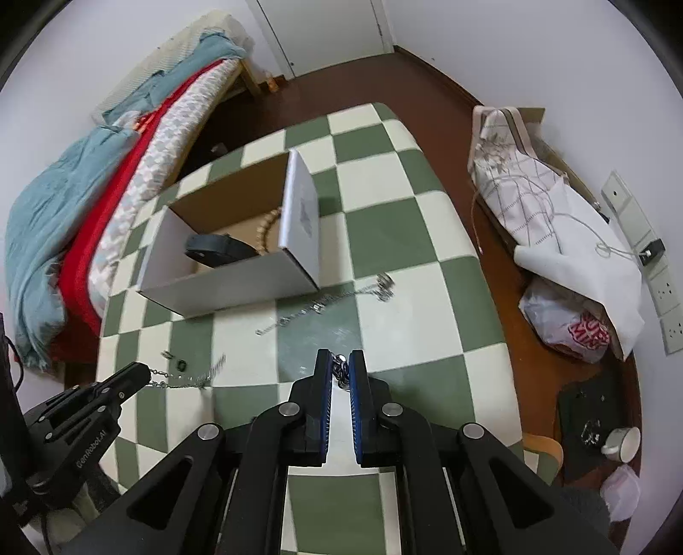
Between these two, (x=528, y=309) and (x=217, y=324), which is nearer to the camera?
(x=217, y=324)

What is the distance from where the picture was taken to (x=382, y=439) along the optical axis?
0.07m

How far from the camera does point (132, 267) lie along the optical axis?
0.36 meters

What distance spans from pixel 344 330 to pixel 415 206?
0.14m

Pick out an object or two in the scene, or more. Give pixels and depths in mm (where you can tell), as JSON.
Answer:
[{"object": "white cardboard box", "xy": [230, 286], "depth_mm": 215}, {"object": "heavy silver curb chain", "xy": [340, 371]}]

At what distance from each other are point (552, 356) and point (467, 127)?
98.3cm

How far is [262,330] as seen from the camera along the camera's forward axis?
0.24 meters

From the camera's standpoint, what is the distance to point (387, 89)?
1.19 meters

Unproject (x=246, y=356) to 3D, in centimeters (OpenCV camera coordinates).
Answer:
(-8.6, 6.2, 22.9)

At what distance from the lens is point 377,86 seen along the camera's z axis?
122.8cm

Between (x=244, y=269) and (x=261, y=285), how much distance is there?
0.096ft

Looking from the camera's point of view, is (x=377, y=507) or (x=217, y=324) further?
(x=217, y=324)

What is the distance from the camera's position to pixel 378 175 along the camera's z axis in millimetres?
276

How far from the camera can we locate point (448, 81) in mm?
1003

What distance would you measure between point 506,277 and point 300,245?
647mm

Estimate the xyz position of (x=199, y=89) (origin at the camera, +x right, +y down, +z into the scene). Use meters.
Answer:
(-0.672, -0.963, 0.853)

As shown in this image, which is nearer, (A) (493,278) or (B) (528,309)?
(B) (528,309)

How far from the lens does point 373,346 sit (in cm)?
20.3
